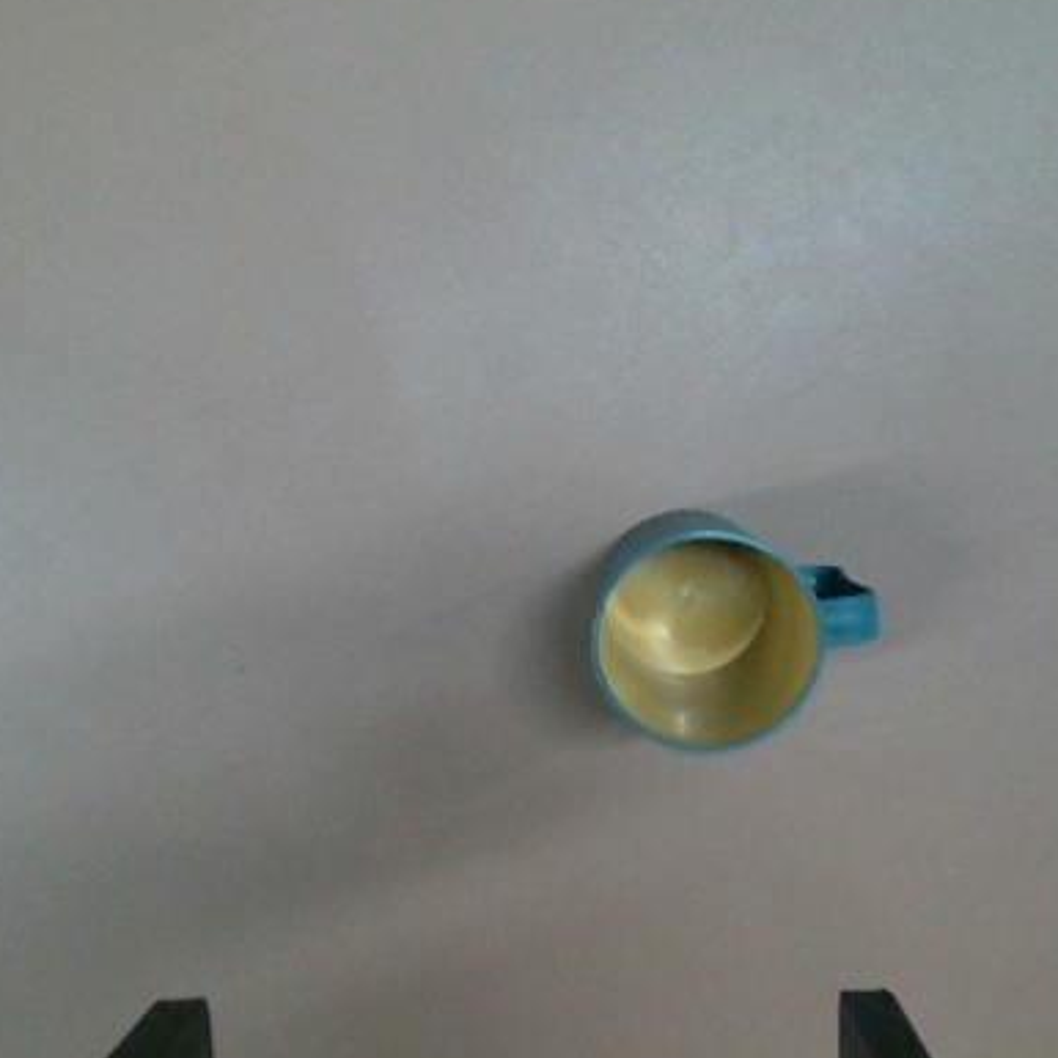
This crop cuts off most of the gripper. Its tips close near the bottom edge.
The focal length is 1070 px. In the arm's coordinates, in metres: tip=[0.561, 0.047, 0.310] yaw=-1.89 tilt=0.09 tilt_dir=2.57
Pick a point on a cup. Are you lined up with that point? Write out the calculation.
Cup: at (715, 630)
Going straight down, the gripper lands at: (587, 612)
Offset right in the image ~ 0.058 m
Offset up in the image ~ -0.008 m
Image right, in the arm's axes = (cos(yaw), sin(yaw)) = (cos(-1.89), sin(-1.89)) = (-0.314, -0.949)
Image up, in the arm's axes = (-sin(yaw), cos(yaw)) = (0.949, -0.314)
Move = offset right * image right + offset up * image up = 0.058 * (-0.314, -0.949) + (-0.008) * (0.949, -0.314) = (-0.026, -0.053) m
Target = tip + move = (0.561, 0.047) + (-0.026, -0.053) = (0.535, -0.006) m
Distance to move = sqrt((-0.026)**2 + (-0.053)**2) = 0.059 m
Lined up (within 0.02 m)? 0.059 >= 0.02, so no
